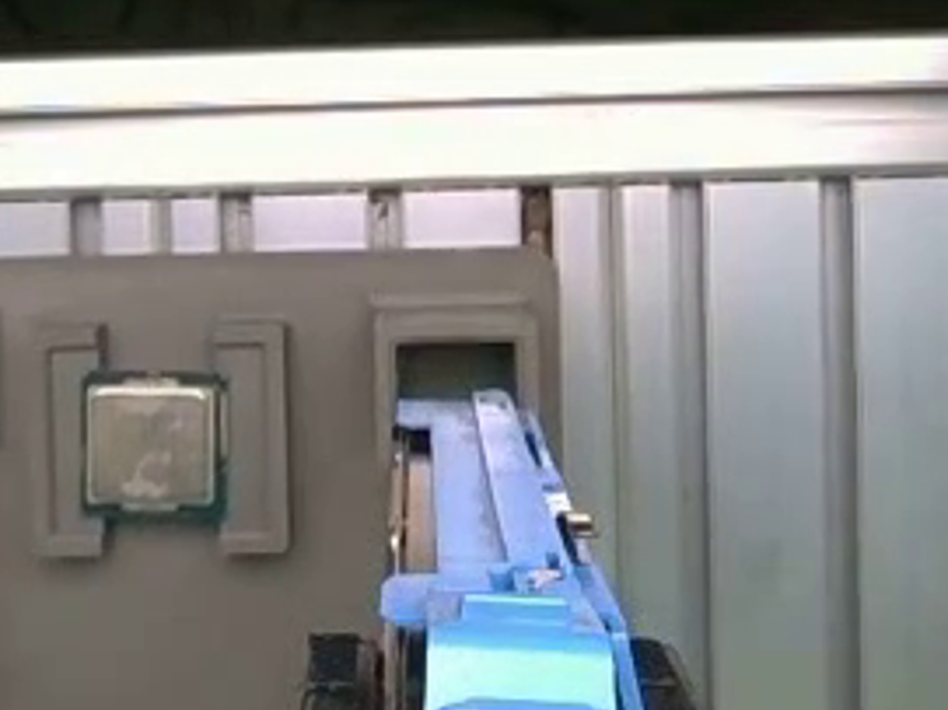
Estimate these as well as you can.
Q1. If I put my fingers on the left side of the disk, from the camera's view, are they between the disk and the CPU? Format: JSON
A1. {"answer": "yes"}

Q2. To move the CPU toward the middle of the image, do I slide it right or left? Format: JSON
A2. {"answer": "right"}

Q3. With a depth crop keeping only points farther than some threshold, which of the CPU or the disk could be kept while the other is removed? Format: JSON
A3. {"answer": "the CPU"}

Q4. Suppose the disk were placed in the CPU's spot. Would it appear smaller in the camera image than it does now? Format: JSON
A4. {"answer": "yes"}

